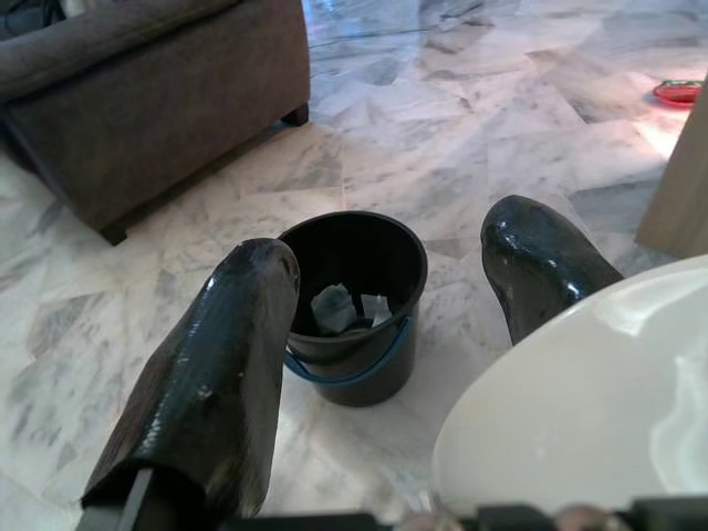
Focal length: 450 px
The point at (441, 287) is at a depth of 99 cm.
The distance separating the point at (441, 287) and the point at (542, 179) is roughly 46 cm.
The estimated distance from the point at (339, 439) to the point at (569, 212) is 76 cm.
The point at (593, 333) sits 9 cm from the camera.
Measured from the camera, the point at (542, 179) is 120 cm away.
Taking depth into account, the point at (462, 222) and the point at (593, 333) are 107 cm apart.
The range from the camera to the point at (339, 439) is 80 cm.
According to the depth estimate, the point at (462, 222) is 113 cm from the camera.
